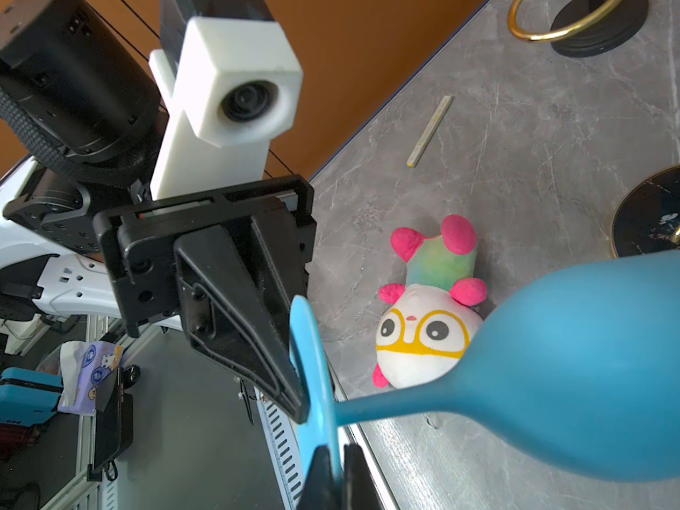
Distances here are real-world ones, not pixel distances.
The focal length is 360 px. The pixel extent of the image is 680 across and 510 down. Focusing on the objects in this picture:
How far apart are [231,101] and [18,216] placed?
0.219 meters

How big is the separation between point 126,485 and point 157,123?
0.661 metres

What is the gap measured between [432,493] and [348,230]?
14.29 inches

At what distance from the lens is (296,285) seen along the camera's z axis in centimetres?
14.9

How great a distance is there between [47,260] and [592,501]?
1.912ft

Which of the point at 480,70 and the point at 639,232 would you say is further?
the point at 480,70

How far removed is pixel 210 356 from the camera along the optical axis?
168mm

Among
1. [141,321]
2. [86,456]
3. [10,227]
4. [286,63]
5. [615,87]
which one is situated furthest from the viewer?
[86,456]

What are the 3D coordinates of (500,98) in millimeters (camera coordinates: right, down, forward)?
(243, -222, 548)

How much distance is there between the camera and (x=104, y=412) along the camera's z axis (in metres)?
0.715

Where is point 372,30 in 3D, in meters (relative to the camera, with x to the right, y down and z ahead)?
(0.059, -0.380, 0.655)

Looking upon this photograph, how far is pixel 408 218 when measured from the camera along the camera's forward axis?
546 millimetres

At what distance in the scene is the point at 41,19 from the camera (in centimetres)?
15.4

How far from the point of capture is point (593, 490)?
12.34 inches

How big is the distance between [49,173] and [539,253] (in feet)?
1.525

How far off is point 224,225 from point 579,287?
134 millimetres

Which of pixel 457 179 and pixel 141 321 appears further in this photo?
pixel 457 179

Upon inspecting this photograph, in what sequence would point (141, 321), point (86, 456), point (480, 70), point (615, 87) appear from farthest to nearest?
point (86, 456), point (480, 70), point (615, 87), point (141, 321)

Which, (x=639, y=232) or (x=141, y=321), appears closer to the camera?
(x=141, y=321)

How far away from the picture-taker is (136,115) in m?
0.195

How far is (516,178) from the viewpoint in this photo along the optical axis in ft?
1.571

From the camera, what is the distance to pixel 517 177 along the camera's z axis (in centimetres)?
47.7

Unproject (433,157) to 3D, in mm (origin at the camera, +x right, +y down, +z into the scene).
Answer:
(147, -144, 570)
